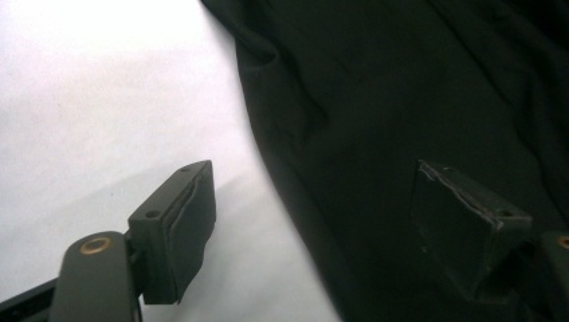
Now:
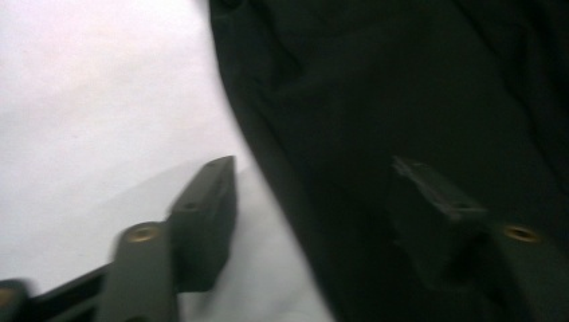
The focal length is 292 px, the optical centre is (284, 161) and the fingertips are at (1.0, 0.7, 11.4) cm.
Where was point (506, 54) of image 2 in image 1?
[513, 99]
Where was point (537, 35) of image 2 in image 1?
[540, 80]
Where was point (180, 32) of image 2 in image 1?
[209, 81]
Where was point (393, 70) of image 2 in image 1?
[412, 117]
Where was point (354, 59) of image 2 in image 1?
[376, 107]
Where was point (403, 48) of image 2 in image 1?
[419, 95]
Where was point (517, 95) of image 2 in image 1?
[525, 140]
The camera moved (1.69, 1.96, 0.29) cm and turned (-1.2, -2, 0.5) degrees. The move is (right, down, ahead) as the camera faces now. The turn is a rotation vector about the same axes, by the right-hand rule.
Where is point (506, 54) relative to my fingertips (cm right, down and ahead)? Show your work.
Same point in image 1: (513, 99)
Lens distortion: small
With the camera's turn undone = (513, 99) rotated by (1.2, 2, -0.5) degrees = (531, 89)
Shift in y = 89 − 54 = 35 px
Pixels from centre = 89 − 161 = -72 px
Depth = (focal length × move down − pixels from centre × move ahead) / shift = (292 × 1.96 − (-72) × 0.29) / 35 = (572.32 − (-20.88)) / 35 = 593.2 / 35 = 16.9 cm
Right of the camera ≈ 13.0 cm
Down from the camera ≈ -6.3 cm
Offset = (right, down, depth) − fingertips = (13.0, -6.3, 16.9) − (1.0, 0.7, 11.4) = (12.0, -7.0, 5.5) cm
Between the fingers? no
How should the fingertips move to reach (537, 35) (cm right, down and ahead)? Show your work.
Same point in image 1: (540, 80)
Lens distortion: small
With the camera's turn undone = (540, 80) rotated by (1.2, 2, -0.5) degrees = (560, 68)
Shift in y = 68 − 35 = 33 px
Pixels from centre = 68 − 161 = -93 px
Depth = (focal length × move down − pixels from centre × move ahead) / shift = (292 × 1.96 − (-93) × 0.29) / 33 = (572.32 − (-26.97)) / 33 = 599.29 / 33 = 18.2 cm
Right of the camera = (x − centre x) × depth / focal length = (537 − 284) × 18.2 / 292 = 15.8 cm
Down from the camera = (y − centre y) × depth / focal length = (35 − 161) × 18.2 / 292 = -7.9 cm
Offset = (right, down, depth) − fingertips = (15.8, -7.9, 18.2) − (1.0, 0.7, 11.4) = (14.8, -8.6, 6.8) cm
Between the fingers? no
